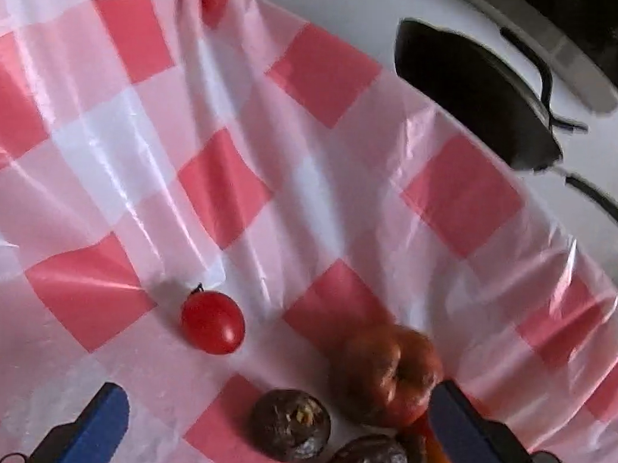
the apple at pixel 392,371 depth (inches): 7.3
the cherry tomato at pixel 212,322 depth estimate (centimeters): 18.2
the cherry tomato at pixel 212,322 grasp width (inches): 1.4
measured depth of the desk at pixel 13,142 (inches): 4.5
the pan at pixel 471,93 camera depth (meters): 0.355
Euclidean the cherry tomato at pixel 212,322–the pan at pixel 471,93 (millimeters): 402
